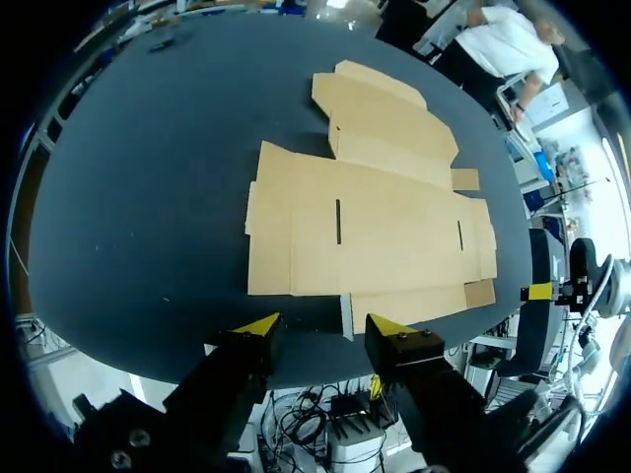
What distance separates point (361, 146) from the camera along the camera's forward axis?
0.224 m

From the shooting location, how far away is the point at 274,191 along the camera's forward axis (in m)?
0.173

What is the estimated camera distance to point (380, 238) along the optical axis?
0.212 m

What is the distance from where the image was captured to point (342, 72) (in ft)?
0.811

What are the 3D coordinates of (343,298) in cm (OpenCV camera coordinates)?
(1.8, 5.1, 18.8)

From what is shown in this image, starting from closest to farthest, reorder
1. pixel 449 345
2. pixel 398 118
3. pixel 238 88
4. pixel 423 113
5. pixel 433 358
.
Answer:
pixel 433 358
pixel 238 88
pixel 449 345
pixel 398 118
pixel 423 113

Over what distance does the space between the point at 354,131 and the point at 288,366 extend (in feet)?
0.863

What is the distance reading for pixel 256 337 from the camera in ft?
0.278

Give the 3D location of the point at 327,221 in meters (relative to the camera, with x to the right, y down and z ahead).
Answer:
(0.003, -0.021, 0.196)

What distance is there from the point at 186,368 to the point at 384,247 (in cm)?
22.9

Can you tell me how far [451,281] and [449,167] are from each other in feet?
0.586

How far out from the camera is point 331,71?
9.57 inches

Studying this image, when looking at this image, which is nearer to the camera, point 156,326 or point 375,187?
point 156,326

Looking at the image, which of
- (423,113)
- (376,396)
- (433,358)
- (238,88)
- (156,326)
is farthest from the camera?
(376,396)

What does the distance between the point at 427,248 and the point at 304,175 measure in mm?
167

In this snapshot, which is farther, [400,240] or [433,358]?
[400,240]

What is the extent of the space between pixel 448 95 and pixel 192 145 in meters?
0.582

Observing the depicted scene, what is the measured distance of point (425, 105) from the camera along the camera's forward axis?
0.983ft

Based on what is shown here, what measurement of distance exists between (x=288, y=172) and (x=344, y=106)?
0.131m

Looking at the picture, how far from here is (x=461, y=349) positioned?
116.0 centimetres

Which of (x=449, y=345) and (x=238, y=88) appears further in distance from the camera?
(x=449, y=345)

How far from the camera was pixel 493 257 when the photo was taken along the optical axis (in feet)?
0.850

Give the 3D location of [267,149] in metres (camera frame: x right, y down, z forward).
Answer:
(-0.052, -0.087, 0.173)
